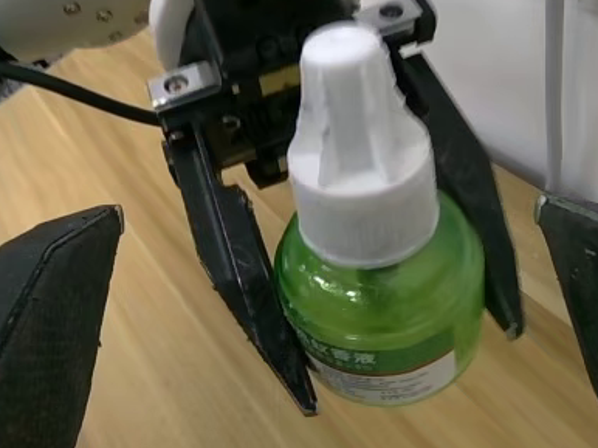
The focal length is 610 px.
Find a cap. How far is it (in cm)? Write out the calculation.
Pixel: (361, 168)
Endpoints: (333, 25), (381, 266)
Size in the image = sqrt((381 - 333)^2 + (266 - 25)^2) = 246 px
True size ≈ 4.2 cm
Depth = focal length * true size / size in the image = 610 * 4.2 / 246 = 10.4 cm
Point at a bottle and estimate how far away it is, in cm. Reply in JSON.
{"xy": [378, 261], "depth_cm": 10.6}
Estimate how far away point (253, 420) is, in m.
0.299
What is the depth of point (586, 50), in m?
0.273
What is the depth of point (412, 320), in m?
0.108
